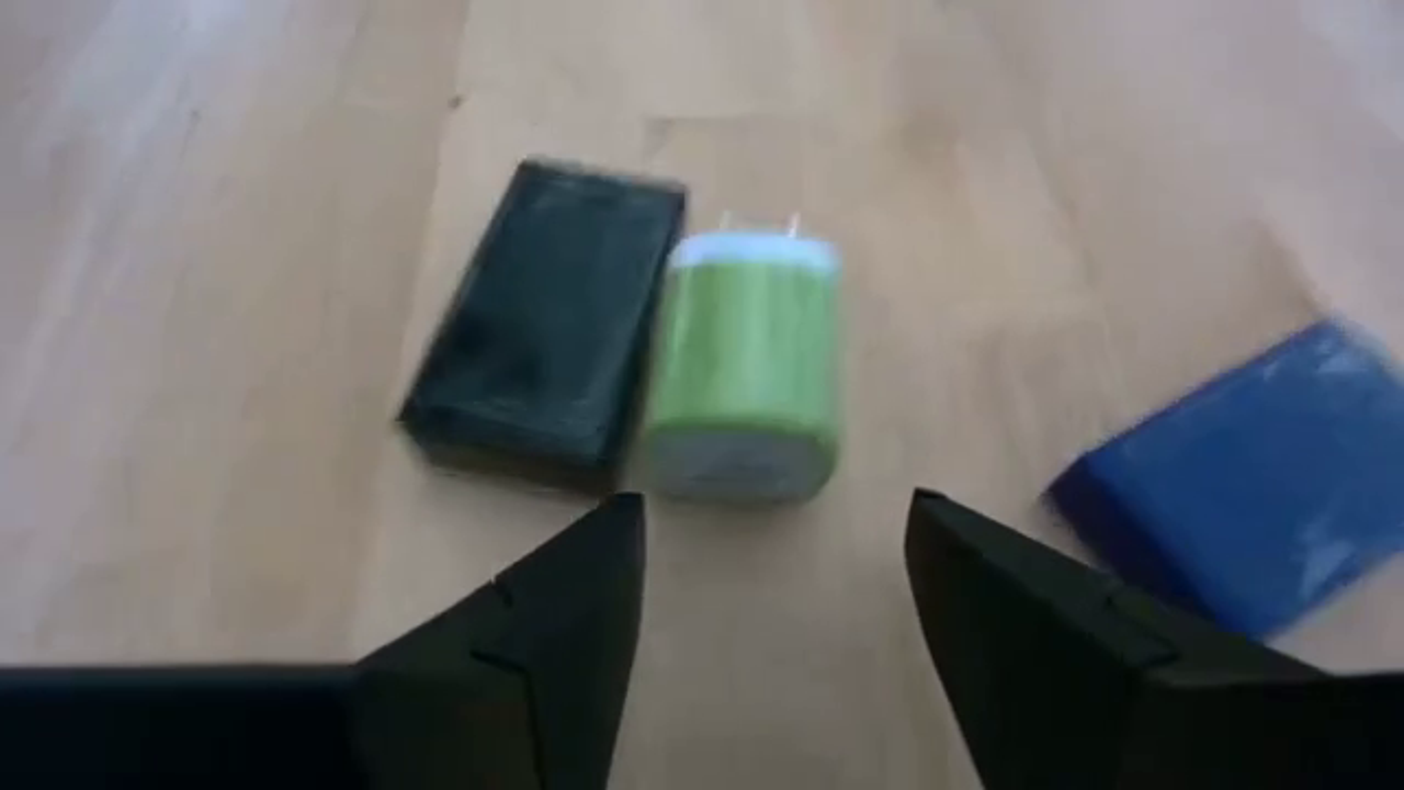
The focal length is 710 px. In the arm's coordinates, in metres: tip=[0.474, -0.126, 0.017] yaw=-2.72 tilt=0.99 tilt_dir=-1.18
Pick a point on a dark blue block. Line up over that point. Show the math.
Dark blue block: pixel (1236, 503)
Spot straight below the gripper: (766, 545)
Gap right in the image ≈ 0.068 m
Gap up in the image ≈ 0.000 m
Image right, in the arm's axes = (cos(yaw), sin(yaw)) = (cos(-2.72), sin(-2.72)) = (-0.912, -0.409)
Image up, in the arm's axes = (-sin(yaw), cos(yaw)) = (0.409, -0.912)
Move = gap right × image right + gap up × image up = 0.068 × (-0.912, -0.409) + 0.000 × (0.409, -0.912) = (-0.062, -0.028) m
Target = tip + move = (0.474, -0.126) + (-0.062, -0.028) = (0.412, -0.154) m
Distance to move = √((-0.062)² + (-0.028)²) = 0.068 m
Lined up before the move (within 0.02 m)? 0.068 ≥ 0.02, so no
